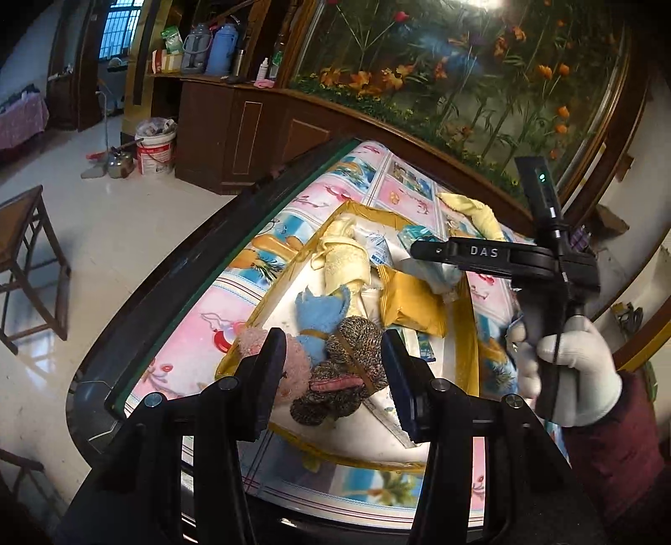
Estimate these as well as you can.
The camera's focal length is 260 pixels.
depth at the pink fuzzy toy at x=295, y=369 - 15.7 cm
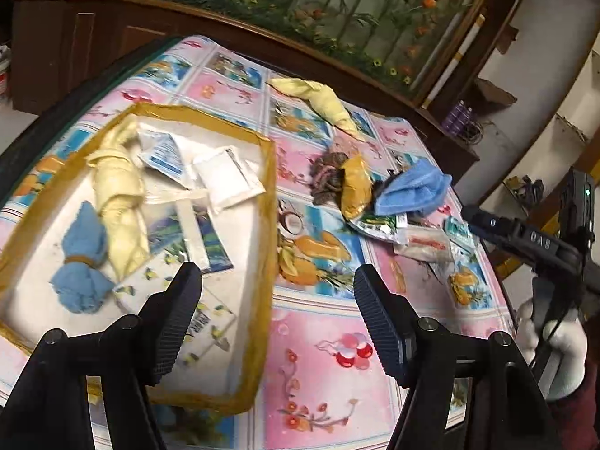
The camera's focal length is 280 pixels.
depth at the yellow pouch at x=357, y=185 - 33.5 cm
